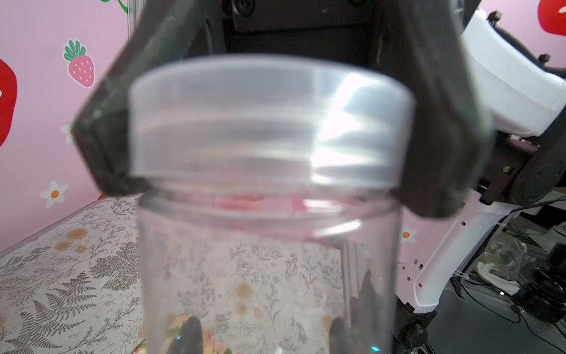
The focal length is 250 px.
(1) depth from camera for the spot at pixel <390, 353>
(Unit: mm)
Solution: 432 millimeters.
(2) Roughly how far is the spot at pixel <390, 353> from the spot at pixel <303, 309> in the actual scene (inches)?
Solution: 18.7 inches.
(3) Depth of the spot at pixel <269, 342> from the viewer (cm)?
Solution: 7.0 centimeters.
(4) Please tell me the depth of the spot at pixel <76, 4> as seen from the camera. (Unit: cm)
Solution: 51.2 centimeters.
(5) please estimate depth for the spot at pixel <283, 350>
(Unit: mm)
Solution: 70 millimeters.
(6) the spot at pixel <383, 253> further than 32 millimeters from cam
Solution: Yes.
